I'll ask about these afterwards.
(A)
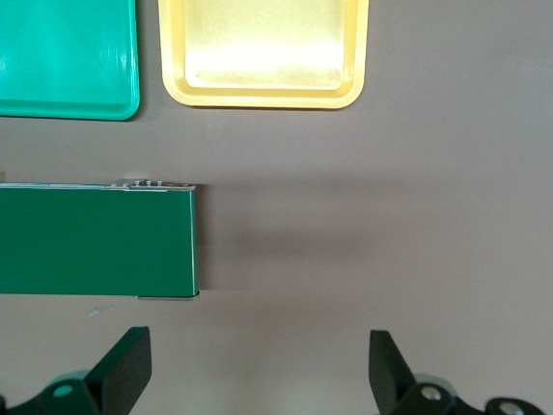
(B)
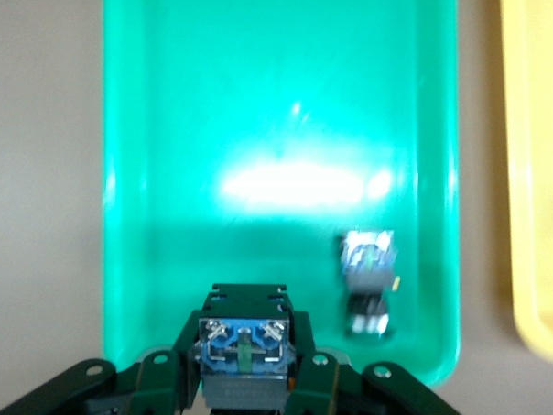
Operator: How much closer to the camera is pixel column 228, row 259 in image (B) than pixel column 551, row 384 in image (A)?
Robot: 35.1 cm
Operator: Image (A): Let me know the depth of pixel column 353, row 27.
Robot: ~48.1 cm
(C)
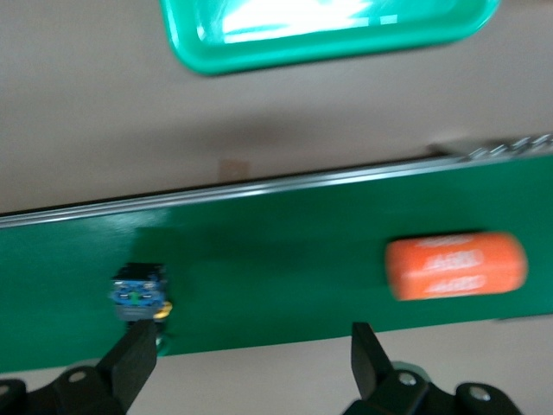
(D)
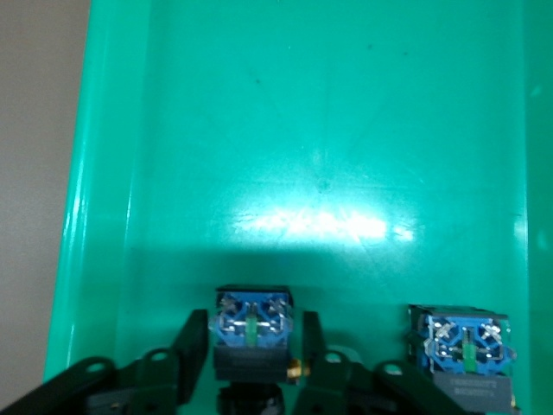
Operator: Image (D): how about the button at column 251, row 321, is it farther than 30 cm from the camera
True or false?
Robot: False
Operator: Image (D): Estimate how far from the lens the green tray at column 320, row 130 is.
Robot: ~18.4 cm
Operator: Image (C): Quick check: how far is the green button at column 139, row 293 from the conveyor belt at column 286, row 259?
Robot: ~12.2 cm
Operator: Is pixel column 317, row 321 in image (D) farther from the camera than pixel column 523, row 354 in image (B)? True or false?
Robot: False
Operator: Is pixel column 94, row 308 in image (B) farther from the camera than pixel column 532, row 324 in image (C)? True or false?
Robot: False
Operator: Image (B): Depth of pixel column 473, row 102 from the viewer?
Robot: ~27.2 cm
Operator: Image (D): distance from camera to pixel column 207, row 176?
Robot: ~18.5 cm
